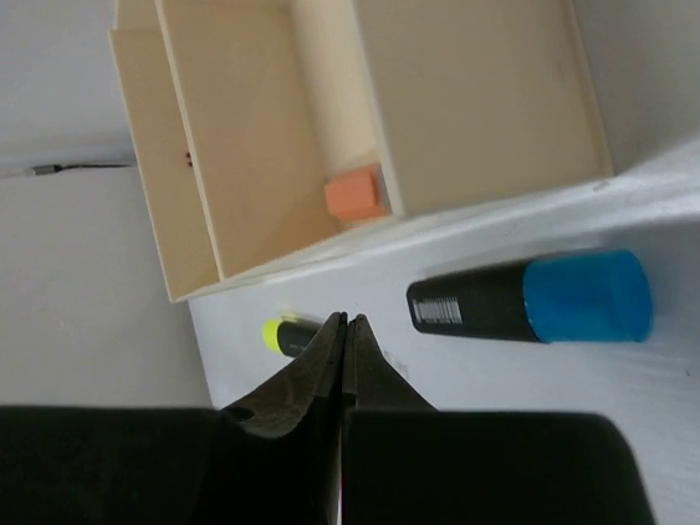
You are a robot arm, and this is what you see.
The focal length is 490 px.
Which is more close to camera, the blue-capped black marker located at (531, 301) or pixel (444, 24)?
pixel (444, 24)
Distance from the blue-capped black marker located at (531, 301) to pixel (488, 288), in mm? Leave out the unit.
21
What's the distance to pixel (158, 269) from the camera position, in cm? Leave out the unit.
77.9
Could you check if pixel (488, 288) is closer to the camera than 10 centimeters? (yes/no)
No
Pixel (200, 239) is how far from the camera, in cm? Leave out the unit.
40.3
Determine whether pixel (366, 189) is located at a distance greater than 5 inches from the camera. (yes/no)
Yes
